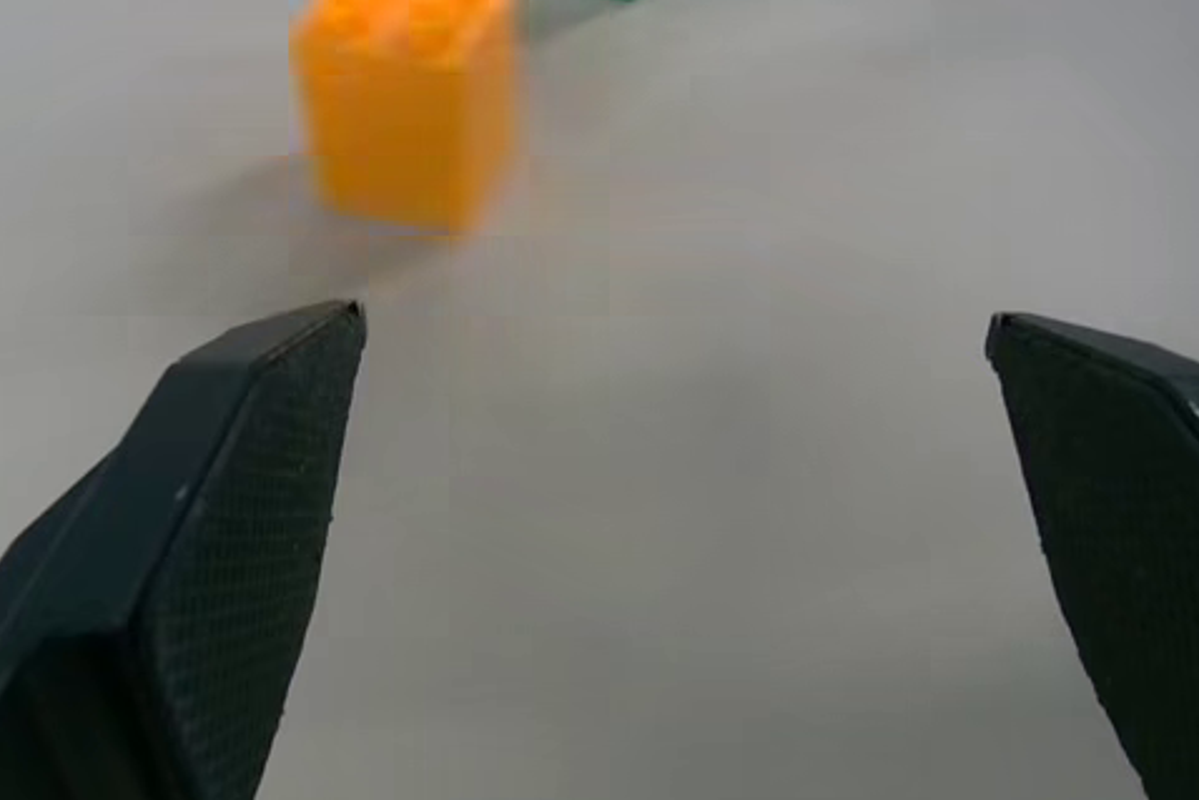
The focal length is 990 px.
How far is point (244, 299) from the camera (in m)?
0.170
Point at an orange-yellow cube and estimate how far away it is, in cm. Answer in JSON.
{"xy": [400, 43], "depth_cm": 16.8}
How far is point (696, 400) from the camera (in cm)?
15.4
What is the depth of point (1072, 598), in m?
0.083
